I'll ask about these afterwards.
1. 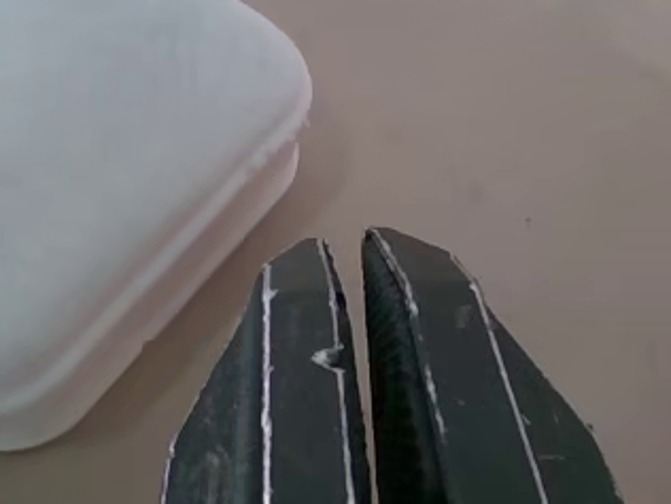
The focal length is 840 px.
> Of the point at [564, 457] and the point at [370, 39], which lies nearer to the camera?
The point at [564, 457].
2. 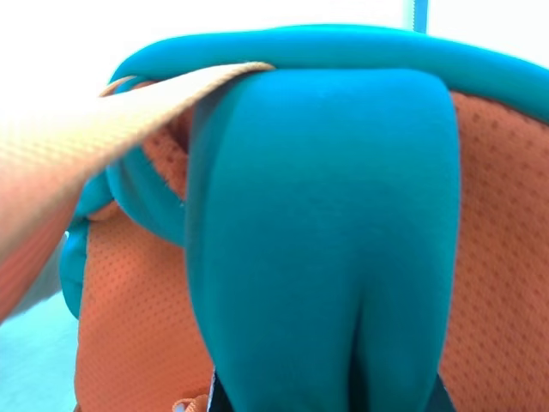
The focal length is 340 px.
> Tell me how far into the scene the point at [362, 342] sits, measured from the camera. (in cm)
6.0 centimetres.
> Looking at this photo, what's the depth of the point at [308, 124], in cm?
5.8 centimetres.
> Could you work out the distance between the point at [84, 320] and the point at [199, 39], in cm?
11.4 centimetres.
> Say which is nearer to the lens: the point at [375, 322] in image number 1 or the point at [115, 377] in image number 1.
The point at [375, 322] in image number 1.
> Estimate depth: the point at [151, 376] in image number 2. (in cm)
12.6 centimetres.
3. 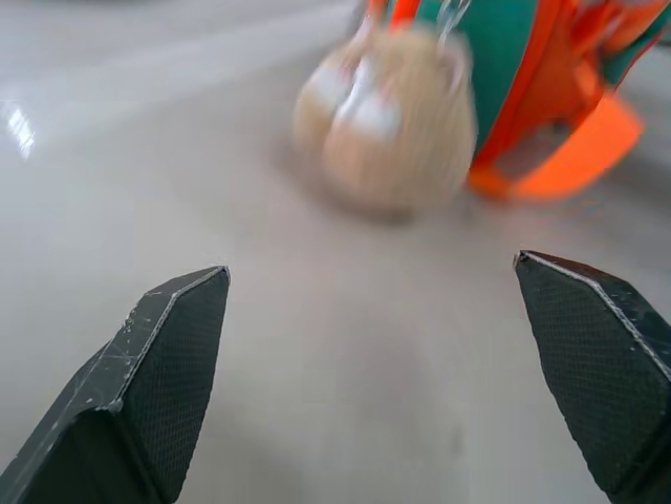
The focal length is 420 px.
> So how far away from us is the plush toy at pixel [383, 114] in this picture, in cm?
16.8 centimetres.
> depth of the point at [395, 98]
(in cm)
16.7 centimetres.
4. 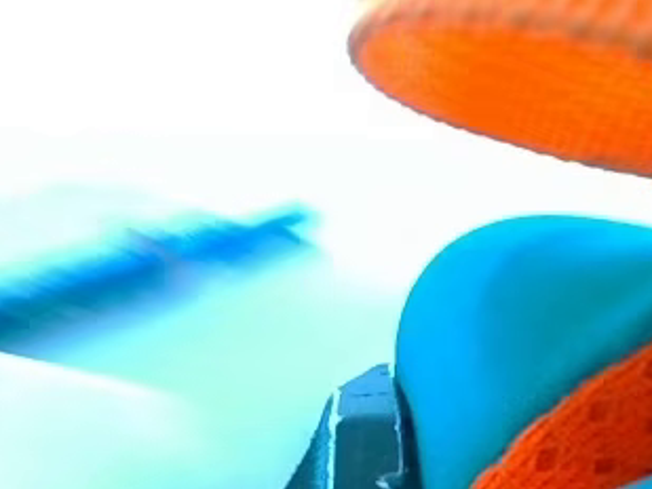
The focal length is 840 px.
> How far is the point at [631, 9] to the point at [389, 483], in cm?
4.0 centimetres.
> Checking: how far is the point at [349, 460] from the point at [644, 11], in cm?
4.2 centimetres.
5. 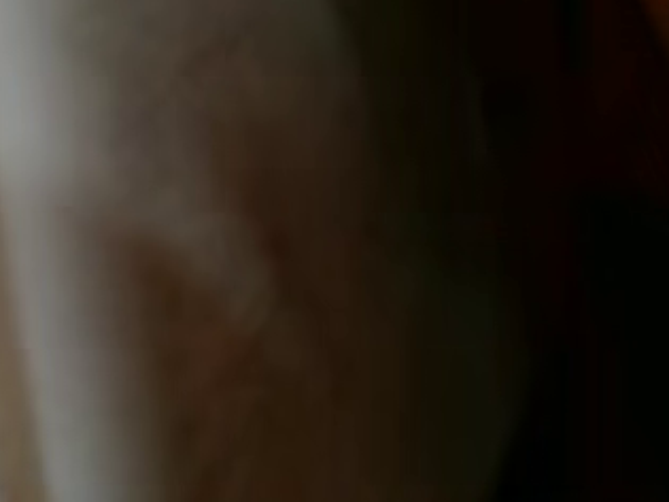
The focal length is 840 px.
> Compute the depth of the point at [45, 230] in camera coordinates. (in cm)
4.5 centimetres.
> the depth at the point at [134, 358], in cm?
4.9 centimetres.
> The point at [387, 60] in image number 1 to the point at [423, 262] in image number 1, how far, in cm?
9.8 centimetres.
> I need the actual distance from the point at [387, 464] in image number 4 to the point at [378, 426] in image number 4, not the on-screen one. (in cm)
0.6 centimetres.
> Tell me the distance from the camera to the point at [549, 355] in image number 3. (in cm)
8.6 centimetres.
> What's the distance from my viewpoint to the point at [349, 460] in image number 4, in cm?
7.0 centimetres.
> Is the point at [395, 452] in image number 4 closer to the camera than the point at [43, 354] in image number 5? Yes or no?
No.
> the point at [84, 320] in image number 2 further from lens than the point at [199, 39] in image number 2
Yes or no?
Yes.
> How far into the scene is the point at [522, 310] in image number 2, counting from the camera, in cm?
8.0 centimetres.
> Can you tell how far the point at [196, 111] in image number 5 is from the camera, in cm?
5.4 centimetres.
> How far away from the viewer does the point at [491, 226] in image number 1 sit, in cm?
15.8 centimetres.
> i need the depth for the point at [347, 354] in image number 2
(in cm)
6.0 centimetres.
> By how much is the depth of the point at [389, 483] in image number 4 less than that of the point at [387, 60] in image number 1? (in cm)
10.7 centimetres.
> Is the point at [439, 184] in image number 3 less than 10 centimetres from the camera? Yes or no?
No.
